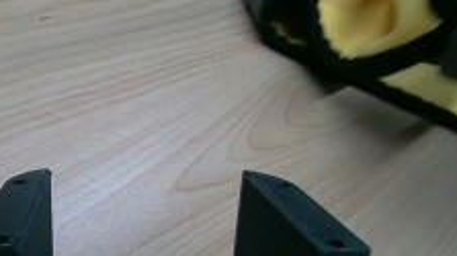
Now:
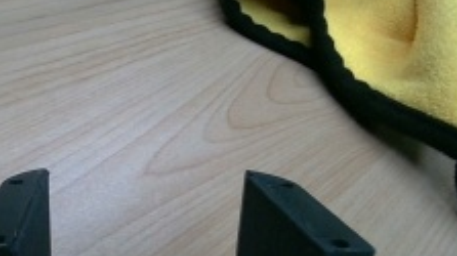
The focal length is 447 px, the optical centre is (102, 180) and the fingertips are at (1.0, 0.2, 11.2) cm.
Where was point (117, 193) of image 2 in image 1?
[150, 207]
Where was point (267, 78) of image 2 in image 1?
[285, 103]
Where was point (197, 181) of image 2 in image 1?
[223, 197]
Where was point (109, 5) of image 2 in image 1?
[138, 32]
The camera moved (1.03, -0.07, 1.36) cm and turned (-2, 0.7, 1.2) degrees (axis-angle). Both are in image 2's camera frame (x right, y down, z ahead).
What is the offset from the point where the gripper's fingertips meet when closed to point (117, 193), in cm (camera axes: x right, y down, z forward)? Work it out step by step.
Match in image 1: (150, 207)
Lens distortion: small
Without the rotation = (150, 207) rotated by (2, -0.7, -1.2) degrees = (145, 190)
Shift in x = 145 - 117 = 28 px
Pixels from centre = 145 - 102 = 43 px
Depth = (focal length * move right - pixels from centre * move ahead) / shift = (447 * 1.03 - 43 * 1.36) / 28 = (460.41 - 58.48) / 28 = 401.93 / 28 = 14.4 cm
Right of the camera = (x - centre x) * depth / focal length = (117 - 102) * 14.4 / 447 = 0.5 cm
Down from the camera = (y - centre y) * depth / focal length = (193 - 180) * 14.4 / 447 = 0.4 cm
From the fingertips = (right, down, depth) - fingertips = (0.5, 0.4, 14.4) - (1.0, 0.2, 11.2) = (-0.5, 0.2, 3.2) cm
Between the fingers? no
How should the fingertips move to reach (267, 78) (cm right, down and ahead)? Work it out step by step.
Match in image 1: (285, 103)
Lens distortion: small
Without the rotation = (285, 103) rotated by (2, -0.7, -1.2) degrees = (278, 83)
Shift in x = 278 - 267 = 11 px
Pixels from centre = 278 - 102 = 176 px
Depth = (focal length * move right - pixels from centre * move ahead) / shift = (447 * 1.03 - 176 * 1.36) / 11 = (460.41 - 239.36) / 11 = 221.05 / 11 = 20.1 cm
Right of the camera = (x - centre x) * depth / focal length = (267 - 102) * 20.1 / 447 = 7.4 cm
Down from the camera = (y - centre y) * depth / focal length = (78 - 180) * 20.1 / 447 = -4.6 cm
From the fingertips = (right, down, depth) - fingertips = (7.4, -4.6, 20.1) - (1.0, 0.2, 11.2) = (6.4, -4.8, 8.9) cm
Between the fingers? no
